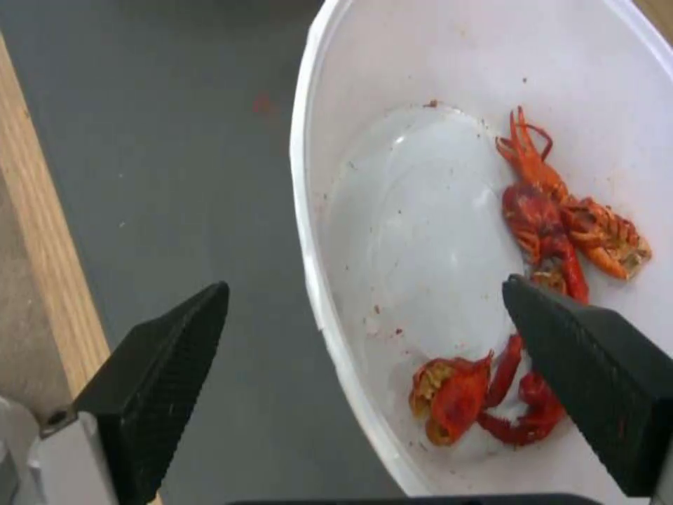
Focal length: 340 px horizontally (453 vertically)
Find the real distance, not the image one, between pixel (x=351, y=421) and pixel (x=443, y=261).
About 10.1 cm, straight-line.
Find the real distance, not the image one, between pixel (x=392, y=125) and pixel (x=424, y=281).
About 8.8 cm, straight-line.
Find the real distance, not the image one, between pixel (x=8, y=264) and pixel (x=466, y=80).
About 29.4 cm, straight-line.
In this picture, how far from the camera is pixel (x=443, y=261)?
It's about 23.3 cm away.
